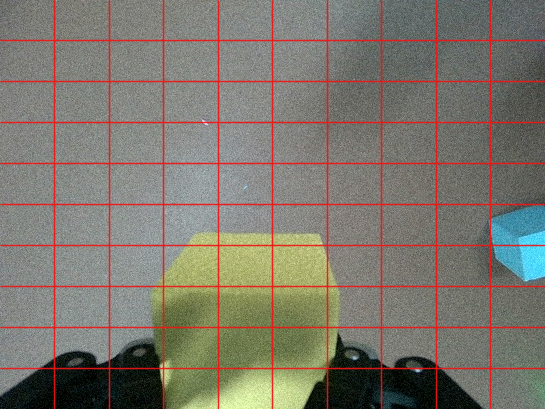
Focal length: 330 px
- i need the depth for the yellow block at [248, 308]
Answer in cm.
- approx. 10.4 centimeters
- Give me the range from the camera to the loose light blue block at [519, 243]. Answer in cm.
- approx. 36.1 centimeters
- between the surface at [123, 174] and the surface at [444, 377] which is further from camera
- the surface at [123, 174]
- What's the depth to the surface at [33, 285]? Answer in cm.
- approx. 47.8 centimeters
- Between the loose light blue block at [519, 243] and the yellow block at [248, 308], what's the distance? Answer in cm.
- approx. 38.0 centimeters
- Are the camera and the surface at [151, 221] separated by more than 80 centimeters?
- no
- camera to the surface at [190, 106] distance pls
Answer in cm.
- approx. 38.6 centimeters
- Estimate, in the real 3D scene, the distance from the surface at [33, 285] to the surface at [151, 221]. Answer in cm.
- approx. 21.5 centimeters
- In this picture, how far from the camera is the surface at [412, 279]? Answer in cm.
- approx. 44.7 centimeters
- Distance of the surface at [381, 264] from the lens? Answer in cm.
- approx. 44.2 centimeters
